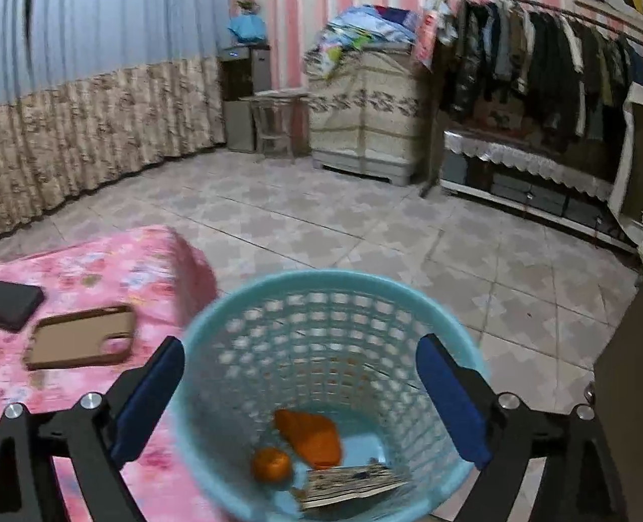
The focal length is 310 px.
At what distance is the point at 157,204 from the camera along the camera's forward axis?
5.655ft

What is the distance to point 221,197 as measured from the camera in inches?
70.49

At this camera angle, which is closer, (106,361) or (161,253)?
(106,361)

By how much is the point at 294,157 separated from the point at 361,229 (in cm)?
132.7

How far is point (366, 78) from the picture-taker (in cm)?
166.5

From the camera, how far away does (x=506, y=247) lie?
4.356 feet

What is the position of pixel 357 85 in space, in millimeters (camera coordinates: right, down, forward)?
(239, -1090, 1719)

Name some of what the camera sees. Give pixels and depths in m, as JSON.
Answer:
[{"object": "blue basket", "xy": [222, 322], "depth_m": 0.271}, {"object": "printed paper", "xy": [353, 485], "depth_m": 0.267}]

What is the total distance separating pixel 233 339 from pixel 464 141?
71.06 inches

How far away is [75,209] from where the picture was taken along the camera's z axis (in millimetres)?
1736

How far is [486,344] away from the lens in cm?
85.1

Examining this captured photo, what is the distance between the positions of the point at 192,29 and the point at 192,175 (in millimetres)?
1463

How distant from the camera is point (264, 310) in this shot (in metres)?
0.31

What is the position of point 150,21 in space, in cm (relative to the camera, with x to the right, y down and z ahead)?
(-139.7, -200.8, 172.3)

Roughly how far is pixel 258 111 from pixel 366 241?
1786 mm

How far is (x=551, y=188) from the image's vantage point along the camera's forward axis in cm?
144.4

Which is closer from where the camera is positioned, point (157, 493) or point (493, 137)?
point (157, 493)

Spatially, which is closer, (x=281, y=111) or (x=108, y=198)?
(x=108, y=198)
